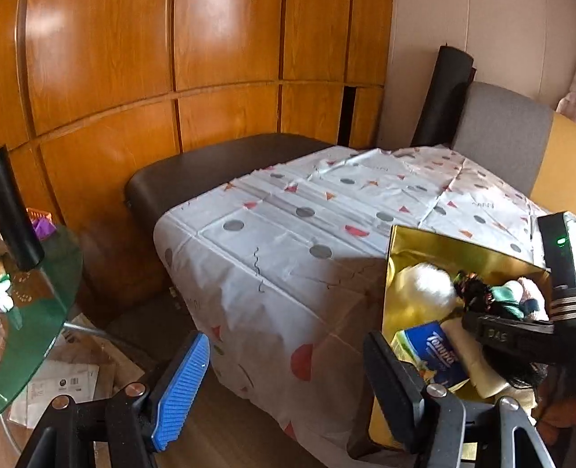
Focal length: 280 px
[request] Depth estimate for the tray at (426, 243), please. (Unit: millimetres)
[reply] 342
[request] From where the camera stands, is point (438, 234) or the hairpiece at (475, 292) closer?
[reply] hairpiece at (475, 292)
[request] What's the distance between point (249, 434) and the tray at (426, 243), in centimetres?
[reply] 62.0
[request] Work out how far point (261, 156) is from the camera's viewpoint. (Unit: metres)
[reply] 0.677
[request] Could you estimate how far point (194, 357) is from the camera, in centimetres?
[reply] 9.2
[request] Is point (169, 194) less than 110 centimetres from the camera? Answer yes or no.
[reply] Yes
